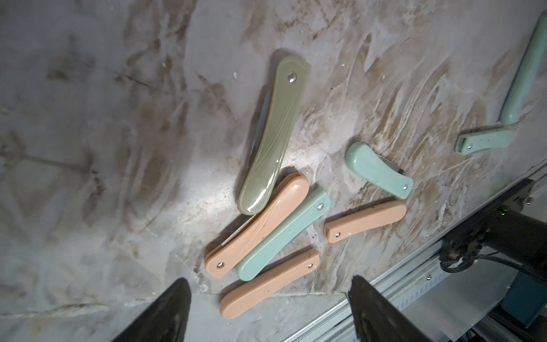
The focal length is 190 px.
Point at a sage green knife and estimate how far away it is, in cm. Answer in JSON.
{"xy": [293, 70], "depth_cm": 11.4}
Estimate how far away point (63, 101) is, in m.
0.088
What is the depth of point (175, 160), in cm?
11.5
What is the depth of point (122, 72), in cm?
9.2
